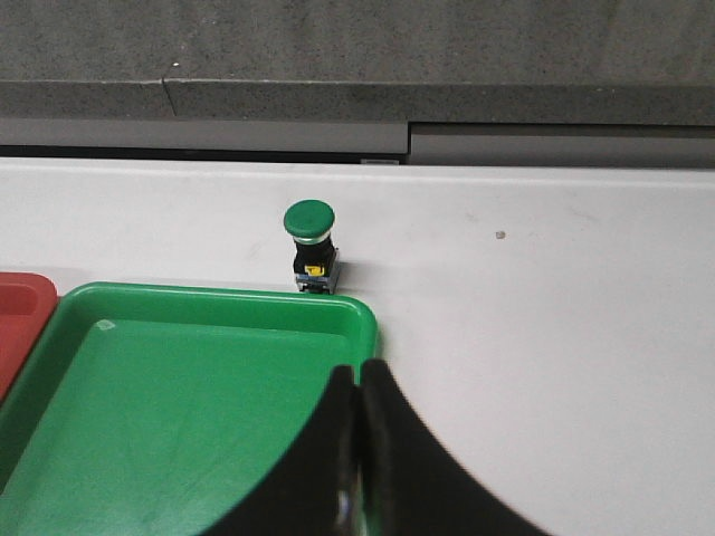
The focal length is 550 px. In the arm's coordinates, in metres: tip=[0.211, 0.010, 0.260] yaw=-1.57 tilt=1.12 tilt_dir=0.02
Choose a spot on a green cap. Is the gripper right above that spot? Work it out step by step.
Green cap: pixel (308, 218)
Spot straight below the gripper: below the image
Gap right in the image ≈ -0.046 m
Gap up in the image ≈ 0.241 m
Image right, in the arm's axes = (cos(yaw), sin(yaw)) = (cos(-1.57), sin(-1.57)) = (0.001, -1.000)
Image up, in the arm's axes = (-sin(yaw), cos(yaw)) = (1.000, 0.001)
Move = gap right × image right + gap up × image up = -0.046 × (0.001, -1.000) + 0.241 × (1.000, 0.001) = (0.241, 0.046) m
Goal = tip + move = (0.211, 0.010) + (0.241, 0.046) = (0.452, 0.056) m
Distance to move = √(0.241² + 0.046²) = 0.245 m
Lined up (within 0.02 m)? 0.245 ≥ 0.02, so no
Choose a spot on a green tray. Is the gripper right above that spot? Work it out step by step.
Green tray: pixel (158, 399)
Spot straight below the gripper: below the image
Gap right in the image ≈ -0.160 m
Gap up in the image ≈ 0.145 m
Image right, in the arm's axes = (cos(yaw), sin(yaw)) = (cos(-1.57), sin(-1.57)) = (0.001, -1.000)
Image up, in the arm's axes = (-sin(yaw), cos(yaw)) = (1.000, 0.001)
Move = gap right × image right + gap up × image up = -0.160 × (0.001, -1.000) + 0.145 × (1.000, 0.001) = (0.145, 0.160) m
Goal = tip + move = (0.211, 0.010) + (0.145, 0.160) = (0.356, 0.170) m
Distance to move = √(0.145² + 0.160²) = 0.216 m
Lined up (within 0.02 m)? 0.216 ≥ 0.02, so no
